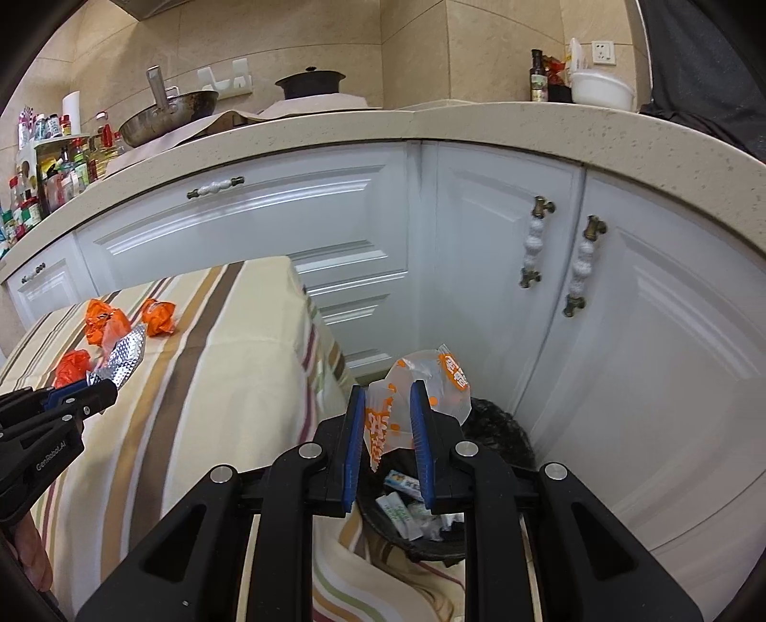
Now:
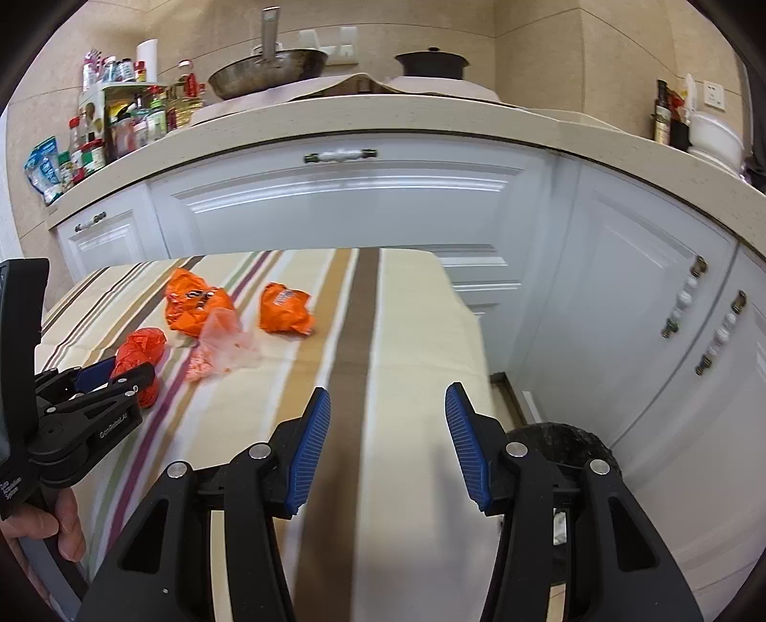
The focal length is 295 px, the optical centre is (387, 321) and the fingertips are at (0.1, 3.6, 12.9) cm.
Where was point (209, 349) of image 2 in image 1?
[107, 350]
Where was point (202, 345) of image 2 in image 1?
[104, 349]
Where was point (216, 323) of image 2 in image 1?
[111, 331]
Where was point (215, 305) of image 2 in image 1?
[114, 321]
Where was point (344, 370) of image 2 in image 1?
[188, 353]
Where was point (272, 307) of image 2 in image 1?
[146, 316]
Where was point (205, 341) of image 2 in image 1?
[105, 345]
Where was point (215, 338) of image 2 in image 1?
[111, 342]
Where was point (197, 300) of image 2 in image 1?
[104, 320]
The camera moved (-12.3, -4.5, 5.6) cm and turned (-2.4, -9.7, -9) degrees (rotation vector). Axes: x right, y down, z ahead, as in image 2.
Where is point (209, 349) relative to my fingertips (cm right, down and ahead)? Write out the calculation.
Same point in image 1: (107, 350)
Lens distortion: too large to triangulate
Estimated depth ≈ 19.8 cm
Right of the camera ≈ -13.8 cm
Down from the camera ≈ 2.2 cm
From the fingertips = (right, down, depth) - fingertips = (-13.8, 2.2, 19.8) - (0.1, 3.6, 12.9) = (-13.9, -1.4, 6.9) cm
Would closing now pinch that exact spot? no
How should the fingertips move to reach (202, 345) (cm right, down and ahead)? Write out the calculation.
Same point in image 1: (104, 349)
Lens distortion: too large to triangulate
Estimated depth ≈ 19.7 cm
Right of the camera ≈ -14.4 cm
Down from the camera ≈ 1.9 cm
From the fingertips = (right, down, depth) - fingertips = (-14.4, 1.9, 19.7) - (0.1, 3.6, 12.9) = (-14.5, -1.7, 6.8) cm
Would closing now pinch that exact spot? no
